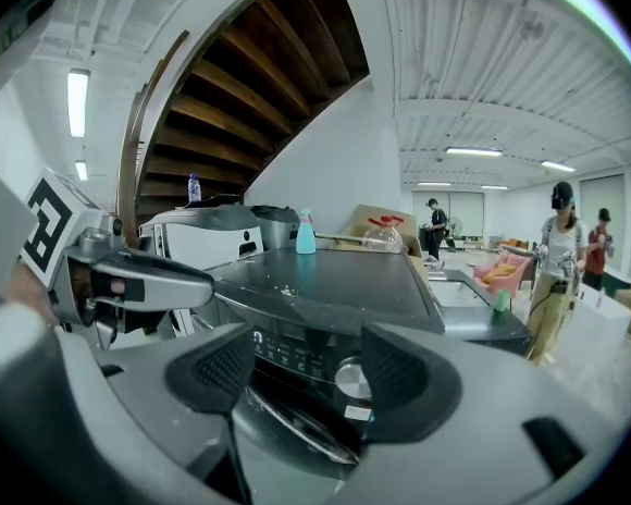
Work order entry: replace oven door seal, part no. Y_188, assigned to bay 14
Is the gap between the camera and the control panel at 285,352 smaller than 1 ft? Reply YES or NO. YES
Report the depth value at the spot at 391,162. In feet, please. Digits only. 5.7
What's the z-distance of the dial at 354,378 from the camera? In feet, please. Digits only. 0.6
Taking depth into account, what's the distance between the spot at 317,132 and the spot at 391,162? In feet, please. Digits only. 3.1
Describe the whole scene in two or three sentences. A gripper with dark textured finger pads is in front of a black appliance that has a control panel and a silver dial, with a spray bottle standing beyond its flat top. A wooden staircase curves overhead in a bright white room with ceiling lights. Several people stand in the background on the right, near a pink chair and some tables.
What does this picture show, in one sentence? It shows a wide-angle view from a gripper facing a black appliance with a dial, in a white room with a wooden staircase and people in the background.
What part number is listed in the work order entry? The part number listed is Y_188.
